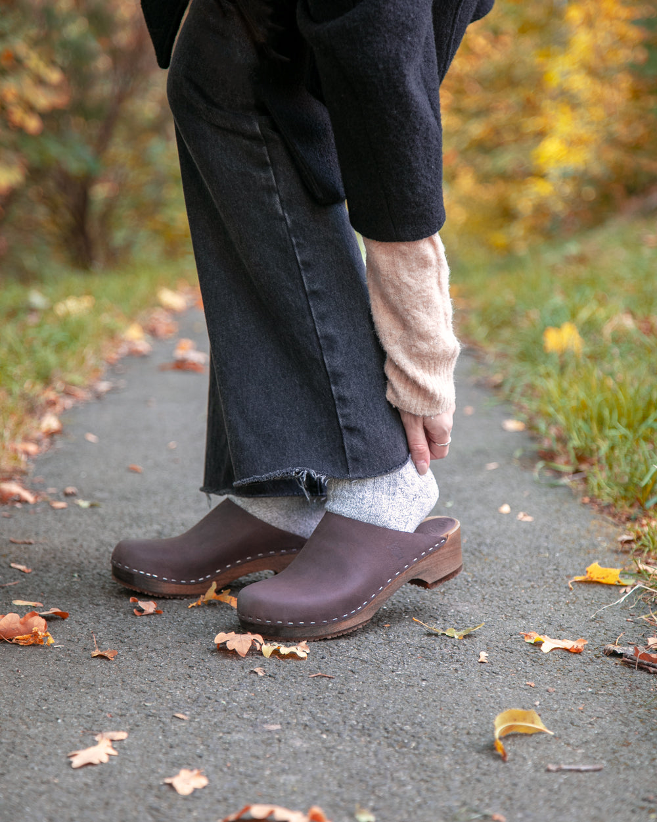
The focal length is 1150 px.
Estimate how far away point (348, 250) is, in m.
1.226
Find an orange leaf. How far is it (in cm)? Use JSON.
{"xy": [554, 643], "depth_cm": 120.8}
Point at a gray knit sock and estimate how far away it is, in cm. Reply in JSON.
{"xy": [385, 498], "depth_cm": 126.7}
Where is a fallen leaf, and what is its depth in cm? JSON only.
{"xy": [451, 630], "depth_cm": 123.4}
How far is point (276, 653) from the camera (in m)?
1.193
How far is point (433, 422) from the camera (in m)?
1.253
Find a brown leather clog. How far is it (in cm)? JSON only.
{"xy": [347, 577], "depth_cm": 122.7}
